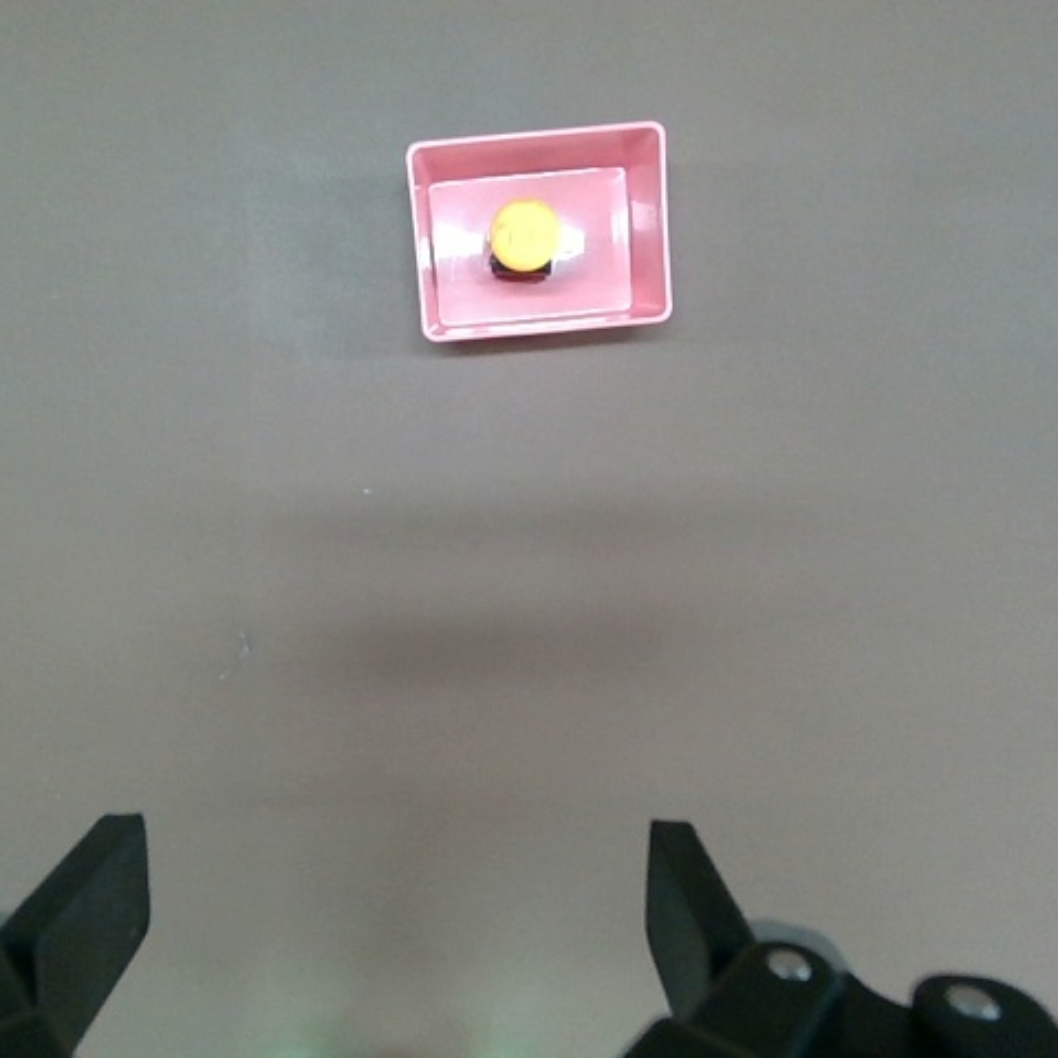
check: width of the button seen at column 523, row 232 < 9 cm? yes
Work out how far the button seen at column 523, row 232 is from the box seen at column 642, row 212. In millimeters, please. approx. 96 mm
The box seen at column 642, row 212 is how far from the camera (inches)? approx. 20.3 in
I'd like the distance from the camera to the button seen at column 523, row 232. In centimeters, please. approx. 46.6 cm
